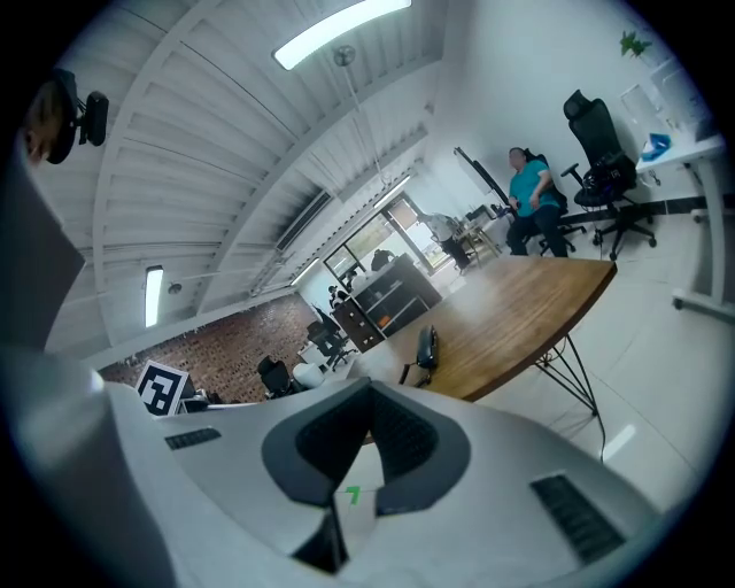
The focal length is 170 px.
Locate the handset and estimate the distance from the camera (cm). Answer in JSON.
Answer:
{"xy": [427, 343], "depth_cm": 47.3}

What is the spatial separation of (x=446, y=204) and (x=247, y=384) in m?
5.964

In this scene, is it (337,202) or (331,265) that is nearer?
(337,202)

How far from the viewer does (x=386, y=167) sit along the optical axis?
9.692ft

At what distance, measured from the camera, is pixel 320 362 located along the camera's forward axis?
12.616 ft

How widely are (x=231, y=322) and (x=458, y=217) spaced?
5892 mm

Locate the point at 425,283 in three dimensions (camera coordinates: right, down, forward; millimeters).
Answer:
(740, -109, 2261)

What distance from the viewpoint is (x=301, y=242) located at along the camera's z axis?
3.166m

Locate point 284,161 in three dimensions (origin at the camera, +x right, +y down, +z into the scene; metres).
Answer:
(-0.981, -1.478, 1.572)

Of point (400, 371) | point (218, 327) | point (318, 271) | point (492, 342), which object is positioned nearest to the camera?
point (492, 342)

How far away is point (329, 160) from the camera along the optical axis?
2148mm

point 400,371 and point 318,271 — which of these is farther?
point 318,271

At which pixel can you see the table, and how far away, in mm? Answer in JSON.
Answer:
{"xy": [527, 300], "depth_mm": 356}

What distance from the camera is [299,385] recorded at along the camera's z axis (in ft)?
10.668

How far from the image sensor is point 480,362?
1.079ft

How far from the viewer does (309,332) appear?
3405 millimetres

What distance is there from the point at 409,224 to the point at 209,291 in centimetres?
470.6

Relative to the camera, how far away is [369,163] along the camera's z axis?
2.845 metres

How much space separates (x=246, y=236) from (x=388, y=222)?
3.398m
